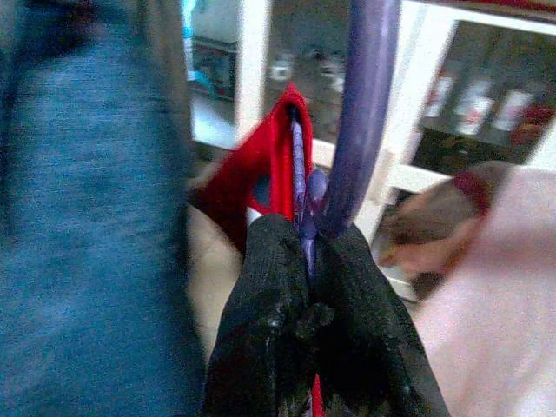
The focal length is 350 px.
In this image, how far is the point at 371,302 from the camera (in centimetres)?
6.1

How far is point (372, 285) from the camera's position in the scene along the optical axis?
6.4 centimetres

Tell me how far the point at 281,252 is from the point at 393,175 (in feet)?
3.02

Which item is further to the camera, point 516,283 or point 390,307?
point 516,283

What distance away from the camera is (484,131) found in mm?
813

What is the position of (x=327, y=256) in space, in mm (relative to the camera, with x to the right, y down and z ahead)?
(10, 11, 73)

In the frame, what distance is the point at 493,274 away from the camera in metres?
0.26

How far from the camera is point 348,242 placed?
73 millimetres

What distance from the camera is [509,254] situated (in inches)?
9.79

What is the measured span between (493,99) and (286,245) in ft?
2.86

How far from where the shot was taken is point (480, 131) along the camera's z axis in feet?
2.67

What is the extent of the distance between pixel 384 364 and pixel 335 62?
88.3 centimetres

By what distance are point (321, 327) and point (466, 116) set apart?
2.930 feet

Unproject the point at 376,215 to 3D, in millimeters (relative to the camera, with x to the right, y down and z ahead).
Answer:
(295, 35, 1038)

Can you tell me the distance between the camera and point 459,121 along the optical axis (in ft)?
2.70

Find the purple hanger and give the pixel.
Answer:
[365, 114]

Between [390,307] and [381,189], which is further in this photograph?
[381,189]

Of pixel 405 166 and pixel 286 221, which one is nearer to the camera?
pixel 286 221
